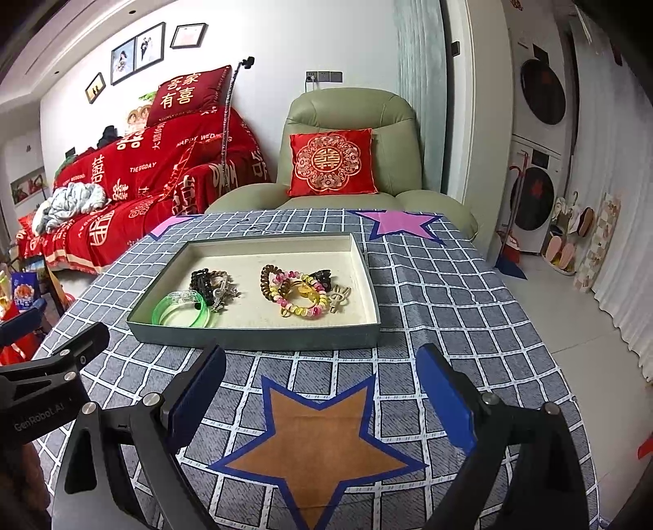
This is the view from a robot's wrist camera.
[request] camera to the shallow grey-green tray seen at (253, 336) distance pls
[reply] 23.6 cm
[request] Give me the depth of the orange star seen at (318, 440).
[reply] 17.2 cm
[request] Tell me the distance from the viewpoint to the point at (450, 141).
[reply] 110.0 cm
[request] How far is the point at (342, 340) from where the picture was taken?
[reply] 24.1 cm
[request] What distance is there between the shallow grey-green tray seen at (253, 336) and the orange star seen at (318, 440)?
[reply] 11.6 cm
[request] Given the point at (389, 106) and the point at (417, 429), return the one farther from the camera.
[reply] the point at (389, 106)
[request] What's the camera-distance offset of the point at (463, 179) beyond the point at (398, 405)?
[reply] 85.8 cm
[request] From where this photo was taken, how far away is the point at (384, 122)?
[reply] 114.3 cm
